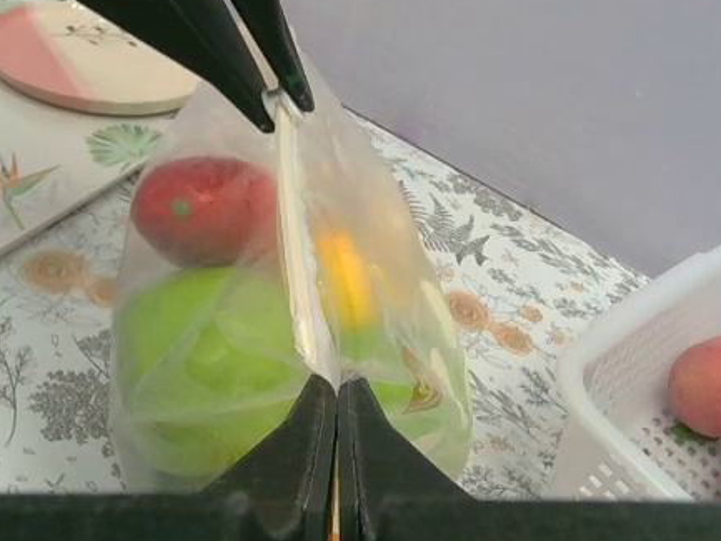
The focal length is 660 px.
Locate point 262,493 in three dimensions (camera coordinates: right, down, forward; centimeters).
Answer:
(-1.2, 2.7, 7.8)

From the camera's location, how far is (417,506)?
3.3cm

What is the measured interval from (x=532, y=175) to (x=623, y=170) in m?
0.086

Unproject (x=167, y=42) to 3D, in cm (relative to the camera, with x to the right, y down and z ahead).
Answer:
(-5.8, -6.9, 19.8)

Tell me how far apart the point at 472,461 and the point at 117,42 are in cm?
51.1

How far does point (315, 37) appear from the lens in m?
0.709

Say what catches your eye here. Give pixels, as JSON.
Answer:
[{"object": "zipper", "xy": [290, 228]}]

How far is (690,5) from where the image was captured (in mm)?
521

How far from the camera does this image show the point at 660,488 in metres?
0.274

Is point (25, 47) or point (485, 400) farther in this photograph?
point (25, 47)

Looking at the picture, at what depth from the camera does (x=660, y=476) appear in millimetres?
279

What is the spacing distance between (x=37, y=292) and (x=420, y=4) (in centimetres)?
43.8

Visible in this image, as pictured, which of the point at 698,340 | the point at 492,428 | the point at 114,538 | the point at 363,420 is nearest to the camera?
the point at 114,538

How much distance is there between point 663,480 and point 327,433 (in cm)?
23.0

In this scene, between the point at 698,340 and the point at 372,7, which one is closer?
the point at 698,340

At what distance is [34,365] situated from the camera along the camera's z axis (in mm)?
359

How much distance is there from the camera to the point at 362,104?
0.715 m

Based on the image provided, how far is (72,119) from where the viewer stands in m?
0.531
